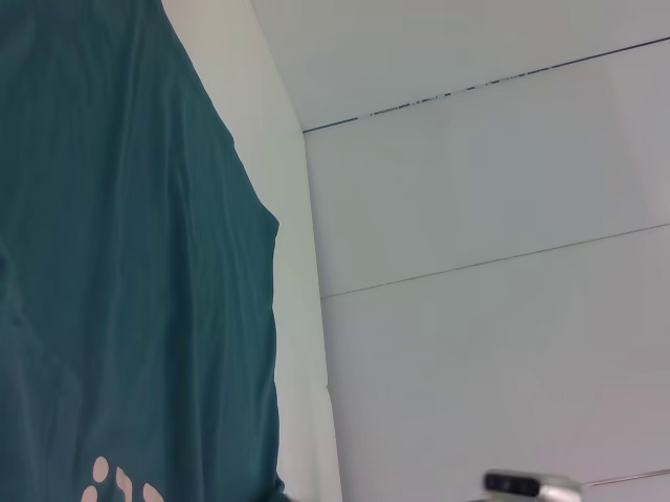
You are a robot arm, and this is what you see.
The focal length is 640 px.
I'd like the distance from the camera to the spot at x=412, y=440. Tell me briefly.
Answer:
I'd say 98.1 centimetres.
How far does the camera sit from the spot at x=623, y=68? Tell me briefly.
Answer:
Roughly 119.6 centimetres from the viewpoint.
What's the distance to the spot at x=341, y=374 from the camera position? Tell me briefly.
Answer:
Roughly 106.2 centimetres.
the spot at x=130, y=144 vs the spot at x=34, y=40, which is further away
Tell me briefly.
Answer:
Probably the spot at x=130, y=144.
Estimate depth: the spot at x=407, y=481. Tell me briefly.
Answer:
Close to 95.6 centimetres.
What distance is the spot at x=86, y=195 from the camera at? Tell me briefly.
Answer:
The camera is 41.0 centimetres from the spot at x=86, y=195.
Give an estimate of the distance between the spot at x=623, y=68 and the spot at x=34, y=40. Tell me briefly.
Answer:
Just about 110.6 centimetres.
